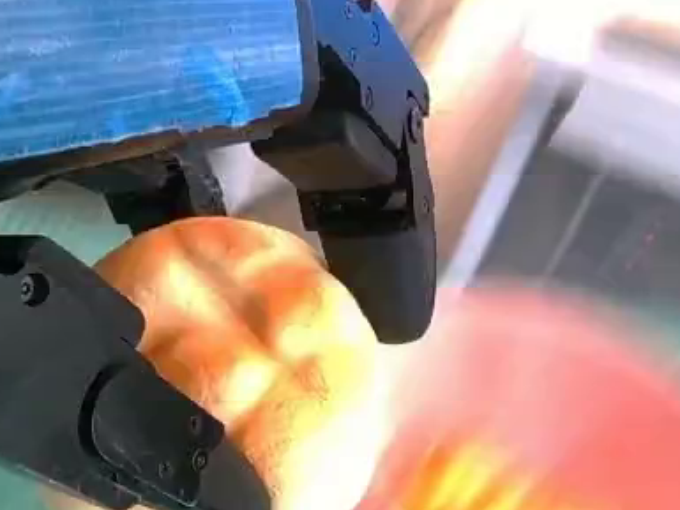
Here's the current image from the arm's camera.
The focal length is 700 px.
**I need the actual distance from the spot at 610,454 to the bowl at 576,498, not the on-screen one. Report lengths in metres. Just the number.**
0.027

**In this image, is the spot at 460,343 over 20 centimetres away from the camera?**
yes

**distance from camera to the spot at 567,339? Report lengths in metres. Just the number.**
0.347

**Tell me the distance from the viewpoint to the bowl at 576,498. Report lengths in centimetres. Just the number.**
34.3

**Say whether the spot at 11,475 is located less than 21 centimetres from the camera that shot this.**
no

